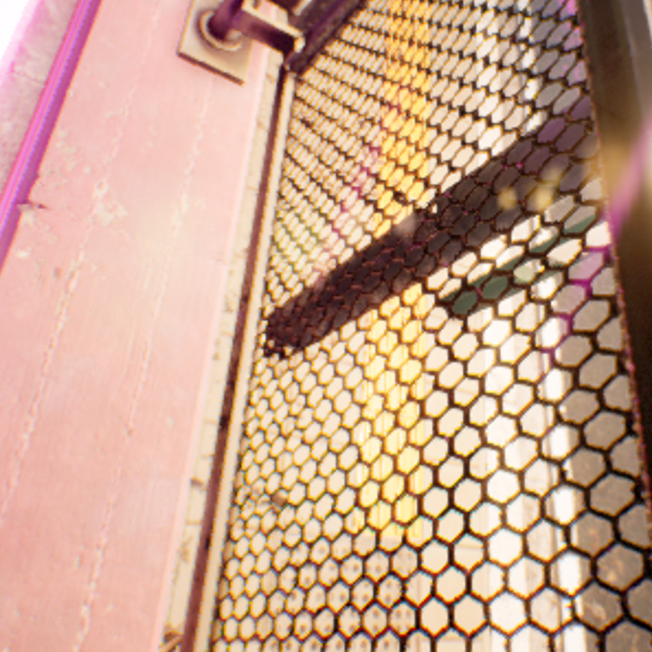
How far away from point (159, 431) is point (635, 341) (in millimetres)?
1213

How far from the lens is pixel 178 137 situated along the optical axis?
191 cm

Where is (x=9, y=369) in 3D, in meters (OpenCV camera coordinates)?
(-0.60, 0.07, 1.58)

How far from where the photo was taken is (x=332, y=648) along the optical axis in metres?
2.82

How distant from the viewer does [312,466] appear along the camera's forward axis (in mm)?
2986

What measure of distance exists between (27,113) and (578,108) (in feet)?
6.88

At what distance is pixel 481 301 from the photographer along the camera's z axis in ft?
3.21

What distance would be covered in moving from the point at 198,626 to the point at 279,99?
1267mm

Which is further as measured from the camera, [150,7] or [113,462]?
[150,7]

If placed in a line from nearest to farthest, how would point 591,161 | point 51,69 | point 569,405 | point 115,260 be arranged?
point 591,161, point 115,260, point 51,69, point 569,405

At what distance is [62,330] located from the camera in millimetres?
1646

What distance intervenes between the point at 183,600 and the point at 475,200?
1.66 m

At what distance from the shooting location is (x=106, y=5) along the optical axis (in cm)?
192

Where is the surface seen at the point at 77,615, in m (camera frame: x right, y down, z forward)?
(-0.43, 0.51, 1.53)

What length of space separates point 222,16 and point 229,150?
38 cm

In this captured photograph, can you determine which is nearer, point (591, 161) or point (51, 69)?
point (591, 161)

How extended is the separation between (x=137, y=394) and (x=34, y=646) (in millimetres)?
471

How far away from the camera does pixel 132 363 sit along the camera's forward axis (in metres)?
1.70

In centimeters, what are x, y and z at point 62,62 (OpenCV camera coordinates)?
(-77, -80, 218)

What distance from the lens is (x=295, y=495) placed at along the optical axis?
292cm

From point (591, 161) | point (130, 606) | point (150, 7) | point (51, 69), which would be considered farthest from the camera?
point (51, 69)

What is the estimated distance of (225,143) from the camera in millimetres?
1978

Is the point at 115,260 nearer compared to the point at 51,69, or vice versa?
the point at 115,260
